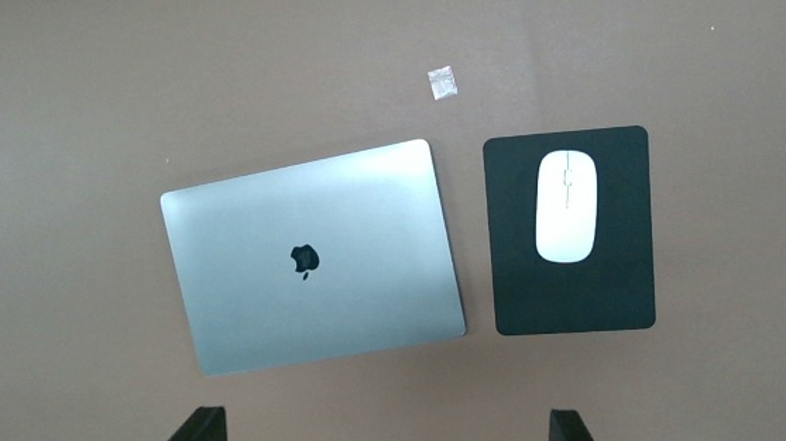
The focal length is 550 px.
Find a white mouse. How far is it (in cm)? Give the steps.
Pixel: (569, 203)
Edge pixels: (566, 151), (566, 262)
Span in the image = 262 - 151 = 111 px
True span ≈ 11.4 cm
Depth = focal length × true span / span in the image = 550 × 11.4 / 111 = 56.5 cm
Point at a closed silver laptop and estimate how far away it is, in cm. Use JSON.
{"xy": [315, 255], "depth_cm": 57.8}
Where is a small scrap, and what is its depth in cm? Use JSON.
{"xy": [445, 83], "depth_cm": 55.8}
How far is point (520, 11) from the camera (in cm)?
54.1
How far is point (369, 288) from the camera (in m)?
0.58
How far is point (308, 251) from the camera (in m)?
0.58
